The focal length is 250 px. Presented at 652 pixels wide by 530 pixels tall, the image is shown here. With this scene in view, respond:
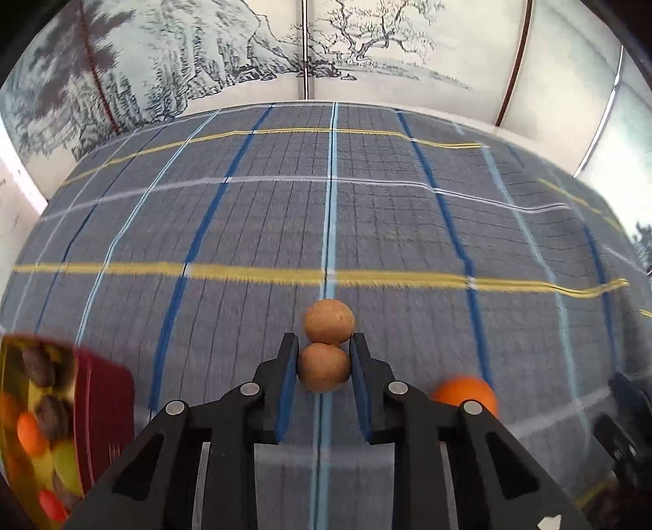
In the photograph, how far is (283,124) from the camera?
0.288 meters

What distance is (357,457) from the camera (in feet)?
0.338

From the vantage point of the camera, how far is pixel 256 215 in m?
0.191

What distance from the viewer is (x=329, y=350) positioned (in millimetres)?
106

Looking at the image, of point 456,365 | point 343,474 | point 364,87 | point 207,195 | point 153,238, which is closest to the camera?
point 343,474

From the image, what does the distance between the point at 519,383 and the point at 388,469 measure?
0.103 metres

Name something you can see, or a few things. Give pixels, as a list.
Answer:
- red box [104,416]

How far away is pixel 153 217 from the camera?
194 mm

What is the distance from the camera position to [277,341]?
0.451 ft

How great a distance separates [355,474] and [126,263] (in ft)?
0.744

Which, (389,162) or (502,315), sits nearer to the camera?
(502,315)

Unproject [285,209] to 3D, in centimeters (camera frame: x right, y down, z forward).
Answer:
(-3.1, -5.3, 19.4)

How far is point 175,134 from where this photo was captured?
299 millimetres

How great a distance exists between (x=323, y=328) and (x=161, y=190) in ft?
0.772

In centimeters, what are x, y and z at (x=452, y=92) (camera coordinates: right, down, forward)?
(29.6, -42.3, 40.3)

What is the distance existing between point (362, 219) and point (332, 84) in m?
0.439

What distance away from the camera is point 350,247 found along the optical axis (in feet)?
0.570

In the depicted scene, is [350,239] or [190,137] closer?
[350,239]
